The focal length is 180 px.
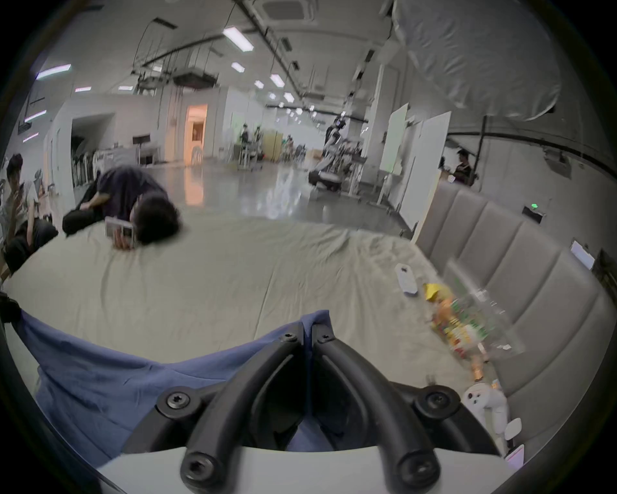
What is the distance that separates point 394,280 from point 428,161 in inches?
96.28

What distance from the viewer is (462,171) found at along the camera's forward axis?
2.524m

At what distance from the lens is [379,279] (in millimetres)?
560

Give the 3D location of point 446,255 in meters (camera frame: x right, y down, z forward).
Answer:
(0.534, 0.032, 0.578)

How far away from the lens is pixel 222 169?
4.602 meters

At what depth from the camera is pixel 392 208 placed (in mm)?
3356

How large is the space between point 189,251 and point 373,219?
8.508 ft

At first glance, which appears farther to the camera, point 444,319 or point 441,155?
point 441,155

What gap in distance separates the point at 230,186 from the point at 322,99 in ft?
17.436

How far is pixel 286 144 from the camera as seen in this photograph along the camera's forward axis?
5982 mm

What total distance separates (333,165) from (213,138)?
489.7 centimetres

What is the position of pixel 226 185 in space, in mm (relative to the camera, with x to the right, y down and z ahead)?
(-1633, -1233, 3319)

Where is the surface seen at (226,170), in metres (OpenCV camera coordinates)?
(-2.306, -2.144, 4.542)

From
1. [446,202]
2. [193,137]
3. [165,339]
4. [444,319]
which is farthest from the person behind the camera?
[193,137]

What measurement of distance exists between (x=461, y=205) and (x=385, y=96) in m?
5.811

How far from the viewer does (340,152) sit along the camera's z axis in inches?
135.47

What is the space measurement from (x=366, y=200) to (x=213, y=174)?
12.234 feet

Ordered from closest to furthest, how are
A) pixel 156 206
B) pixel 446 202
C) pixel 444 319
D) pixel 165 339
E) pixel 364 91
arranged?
pixel 165 339
pixel 444 319
pixel 156 206
pixel 446 202
pixel 364 91

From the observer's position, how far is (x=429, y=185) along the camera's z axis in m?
1.988

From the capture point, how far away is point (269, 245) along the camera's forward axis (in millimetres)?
639

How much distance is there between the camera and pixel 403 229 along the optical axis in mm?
2556

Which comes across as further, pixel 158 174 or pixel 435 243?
pixel 158 174

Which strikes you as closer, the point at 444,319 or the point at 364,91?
the point at 444,319
